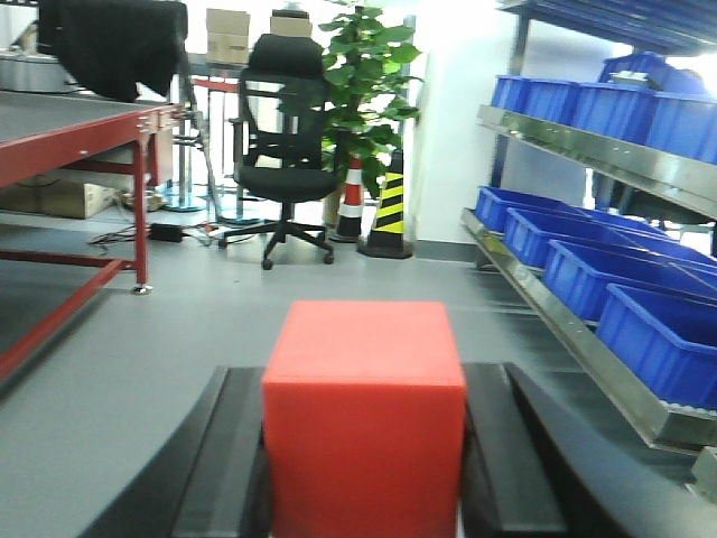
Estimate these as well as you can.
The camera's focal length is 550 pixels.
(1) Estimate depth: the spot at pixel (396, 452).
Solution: 3.5 inches or so.
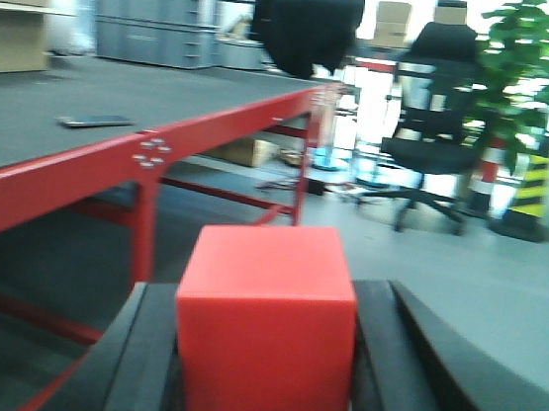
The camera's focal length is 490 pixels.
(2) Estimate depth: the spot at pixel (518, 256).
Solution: 112.8 inches or so.
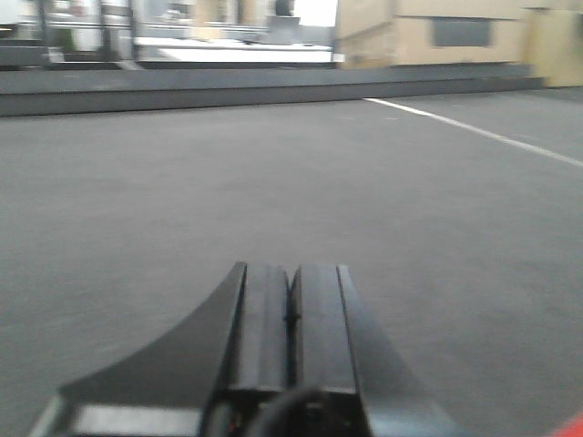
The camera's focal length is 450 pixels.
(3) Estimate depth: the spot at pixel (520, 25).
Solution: 50.6 inches or so.
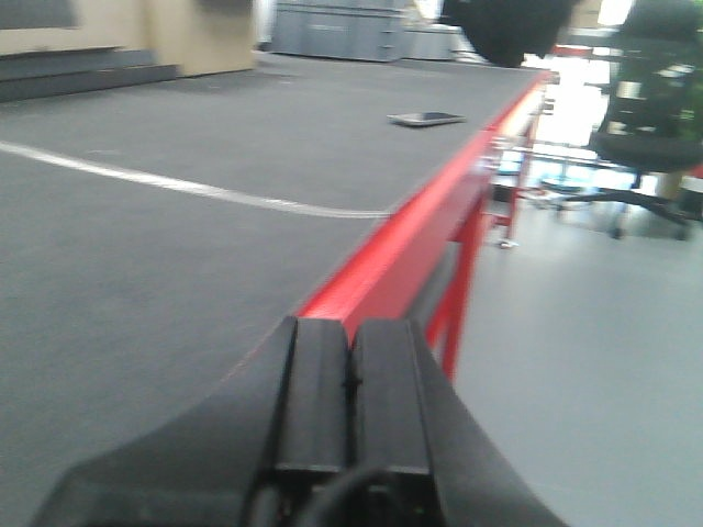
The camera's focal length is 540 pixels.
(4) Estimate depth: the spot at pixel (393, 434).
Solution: 3.2 inches or so.
